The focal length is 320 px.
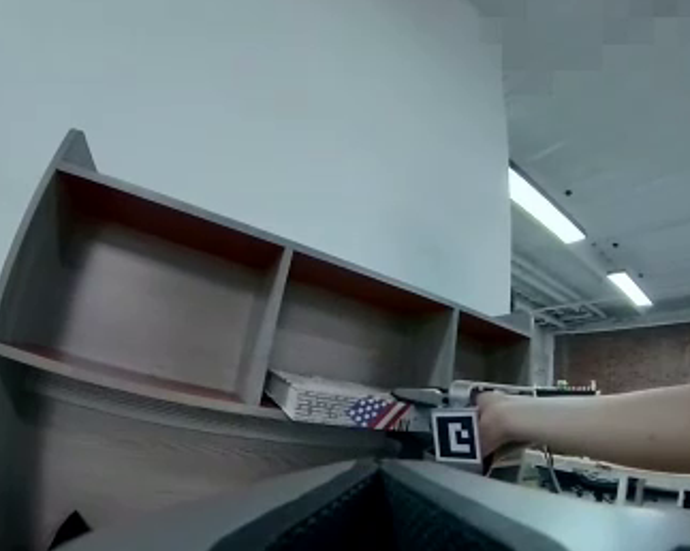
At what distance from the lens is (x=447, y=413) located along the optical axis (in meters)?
0.316

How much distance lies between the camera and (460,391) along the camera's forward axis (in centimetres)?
36.8

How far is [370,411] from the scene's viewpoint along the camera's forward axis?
397 mm

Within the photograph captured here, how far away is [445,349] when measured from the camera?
0.579m

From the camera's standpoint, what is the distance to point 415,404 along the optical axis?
1.349ft

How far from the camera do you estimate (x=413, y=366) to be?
24.43 inches

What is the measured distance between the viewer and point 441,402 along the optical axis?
38.0 centimetres
